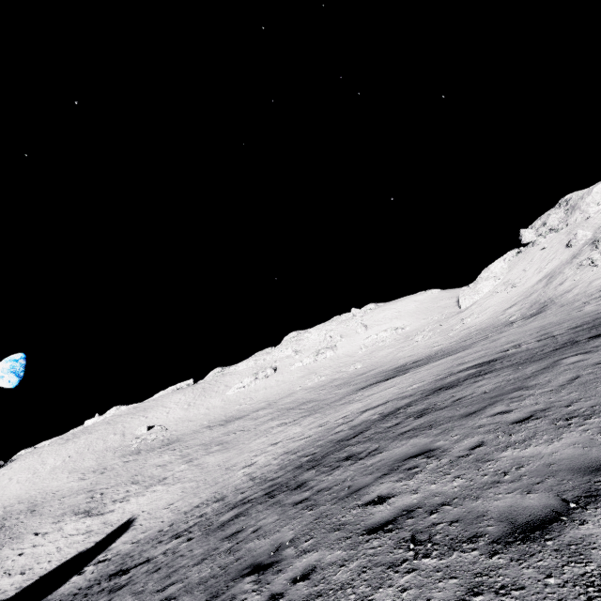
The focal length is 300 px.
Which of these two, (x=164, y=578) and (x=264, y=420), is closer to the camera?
(x=164, y=578)

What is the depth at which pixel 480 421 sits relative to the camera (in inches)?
299

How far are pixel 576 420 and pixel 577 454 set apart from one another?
147 centimetres

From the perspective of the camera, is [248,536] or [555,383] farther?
[555,383]

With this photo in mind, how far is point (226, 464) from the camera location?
28.3m

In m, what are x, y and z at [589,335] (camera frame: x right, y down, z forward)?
(12.36, 1.51, 12.86)

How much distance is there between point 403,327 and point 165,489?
5222 centimetres

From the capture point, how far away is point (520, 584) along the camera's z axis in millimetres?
2652

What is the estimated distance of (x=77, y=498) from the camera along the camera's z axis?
35.8 m

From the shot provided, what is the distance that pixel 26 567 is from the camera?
76.4 feet

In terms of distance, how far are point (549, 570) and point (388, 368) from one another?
143ft

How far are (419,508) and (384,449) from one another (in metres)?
4.53

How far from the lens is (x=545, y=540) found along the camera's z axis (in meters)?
3.04

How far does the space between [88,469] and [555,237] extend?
291ft

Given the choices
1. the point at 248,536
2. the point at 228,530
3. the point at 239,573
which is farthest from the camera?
the point at 228,530

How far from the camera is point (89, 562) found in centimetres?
1972

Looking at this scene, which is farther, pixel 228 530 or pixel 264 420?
pixel 264 420

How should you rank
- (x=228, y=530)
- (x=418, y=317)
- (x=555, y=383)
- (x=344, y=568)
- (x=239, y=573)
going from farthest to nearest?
(x=418, y=317) > (x=228, y=530) > (x=555, y=383) > (x=239, y=573) > (x=344, y=568)

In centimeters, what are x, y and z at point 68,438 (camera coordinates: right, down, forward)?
(-5216, 3087, 6744)

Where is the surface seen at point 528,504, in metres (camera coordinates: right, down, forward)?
(2.83, 2.54, 3.74)

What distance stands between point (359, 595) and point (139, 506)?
32.9 m

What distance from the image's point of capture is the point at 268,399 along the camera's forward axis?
194 feet

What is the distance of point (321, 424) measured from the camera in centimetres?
2316
